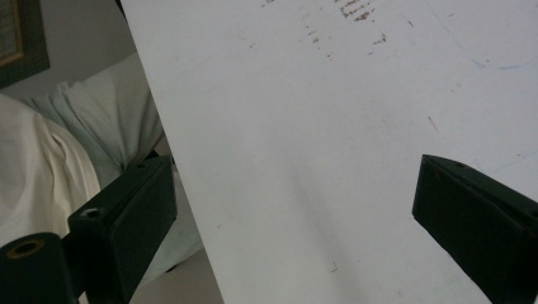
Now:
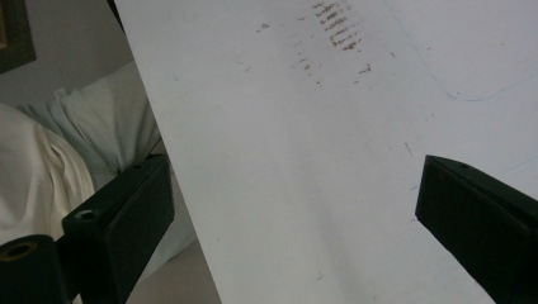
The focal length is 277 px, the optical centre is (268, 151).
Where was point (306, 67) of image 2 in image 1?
[315, 40]
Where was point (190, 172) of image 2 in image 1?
[190, 155]
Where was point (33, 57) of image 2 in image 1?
[47, 65]
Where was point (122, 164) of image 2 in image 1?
[125, 156]
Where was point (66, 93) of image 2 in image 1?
[68, 85]
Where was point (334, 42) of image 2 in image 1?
[345, 13]
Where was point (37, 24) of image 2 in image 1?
[51, 31]
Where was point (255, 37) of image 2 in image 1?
[260, 12]
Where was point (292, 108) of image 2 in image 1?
[300, 83]
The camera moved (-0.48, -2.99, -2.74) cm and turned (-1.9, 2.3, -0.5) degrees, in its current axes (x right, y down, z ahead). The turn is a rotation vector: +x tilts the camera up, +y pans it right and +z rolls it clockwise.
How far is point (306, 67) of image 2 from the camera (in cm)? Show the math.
In image 1: (315, 40)
Lens distortion: small
With the camera's turn undone = (315, 40) rotated by (1.9, -2.3, 0.5) degrees = (305, 30)
Parallax in y = 30 − 67 = -37 px
Pixels from centre = 30 − 151 = -121 px
Depth = (focal length × move down − pixels from centre × move ahead) / parallax = (277 × (-2.99) − (-121) × (-2.74)) / (-37) = (-828.23 − 331.54) / (-37) = -1159.77 / (-37) = 31.3 cm
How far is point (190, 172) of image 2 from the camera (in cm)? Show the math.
In image 1: (190, 155)
Lens distortion: small
With the camera's turn undone = (190, 155) rotated by (1.9, -2.3, 0.5) degrees = (178, 145)
Parallax in y = 145 − 172 = -27 px
Pixels from centre = 145 − 151 = -6 px
Depth = (focal length × move down − pixels from centre × move ahead) / parallax = (277 × (-2.99) − (-6) × (-2.74)) / (-27) = (-828.23 − 16.44) / (-27) = -844.67 / (-27) = 31.3 cm
